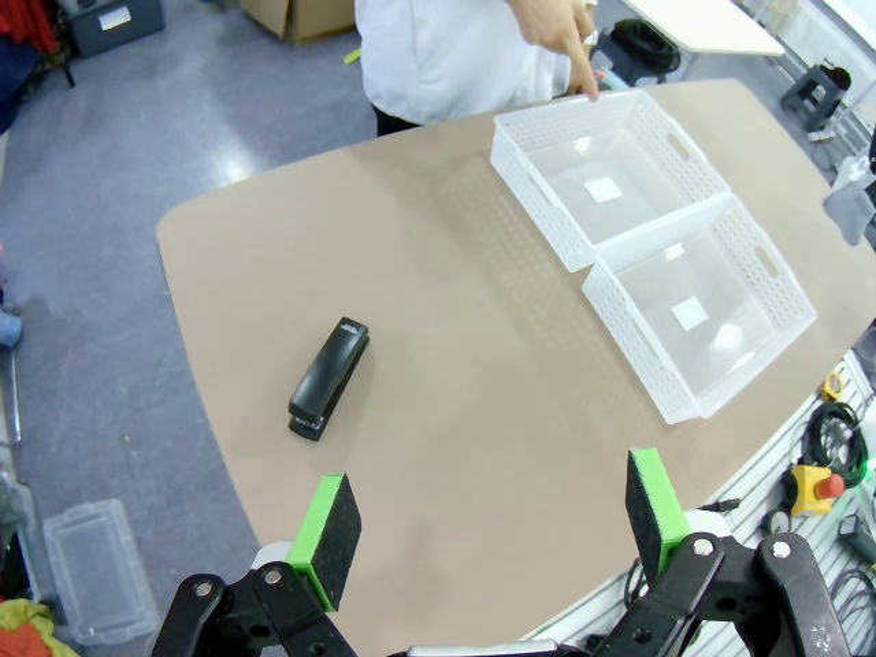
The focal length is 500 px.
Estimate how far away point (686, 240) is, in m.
0.641
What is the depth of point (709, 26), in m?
1.010
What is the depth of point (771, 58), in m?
2.888
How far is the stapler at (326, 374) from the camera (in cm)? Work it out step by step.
Real size: about 11.9 cm
Endpoints: (297, 433), (354, 322)
Apparent size = sqrt((354 - 297)^2 + (433 - 322)^2) = 125 px
Distance = focal length * real size / apparent size = 500 * 11.9 / 125 = 47.6 cm
